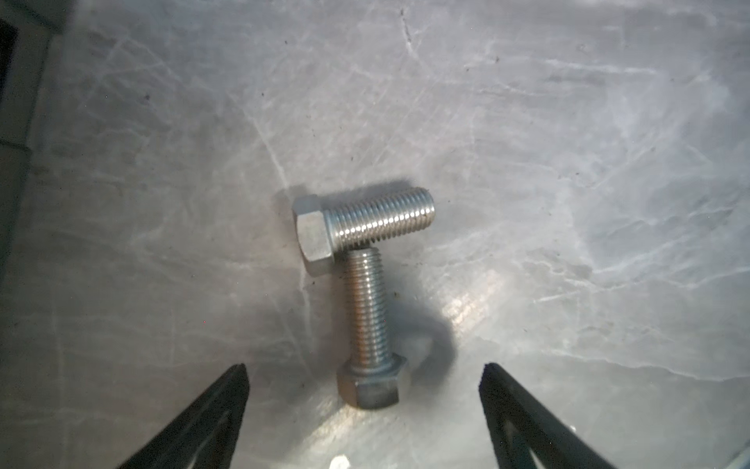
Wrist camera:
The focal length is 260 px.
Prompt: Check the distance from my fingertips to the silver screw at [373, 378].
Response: Around 0.008 meters.

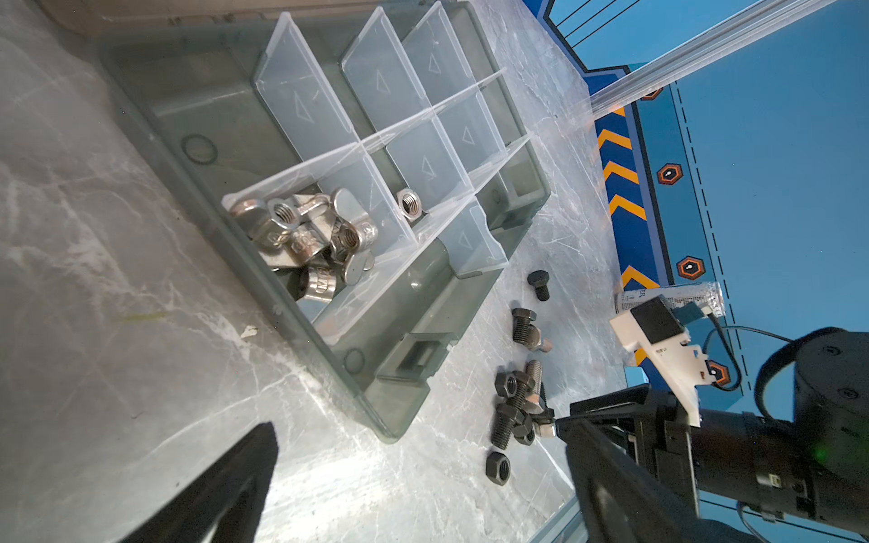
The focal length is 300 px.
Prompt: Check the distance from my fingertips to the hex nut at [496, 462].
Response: Around 0.211 meters.

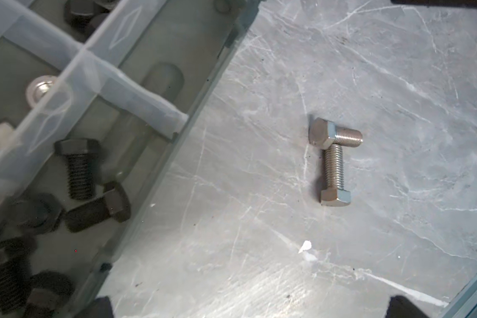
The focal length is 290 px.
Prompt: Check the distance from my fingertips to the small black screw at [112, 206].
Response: Around 0.113 meters.

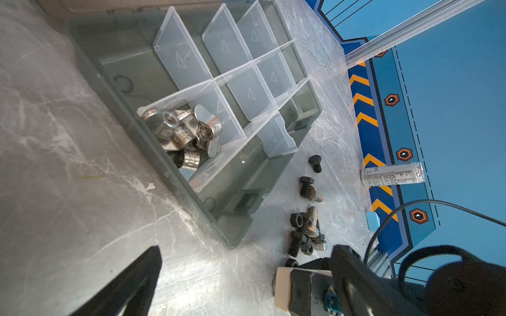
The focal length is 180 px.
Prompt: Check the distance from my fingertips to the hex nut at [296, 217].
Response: Around 0.222 meters.

